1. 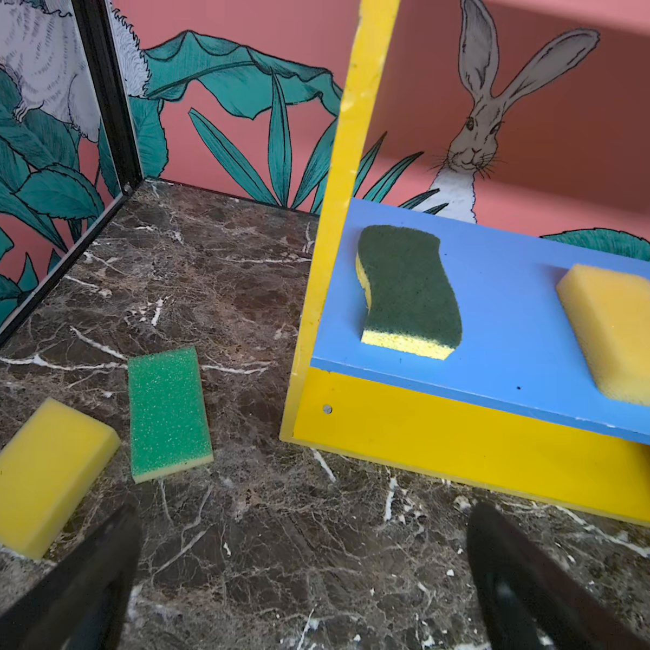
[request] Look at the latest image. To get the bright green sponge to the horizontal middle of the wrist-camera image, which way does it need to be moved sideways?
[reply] right
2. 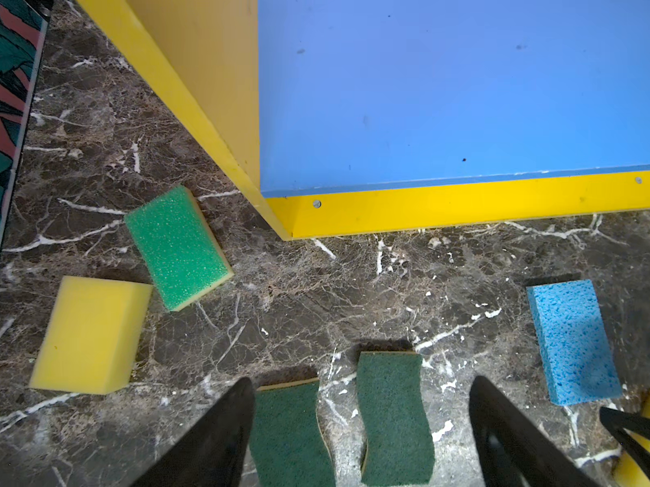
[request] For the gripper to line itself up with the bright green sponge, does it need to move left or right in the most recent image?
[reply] left
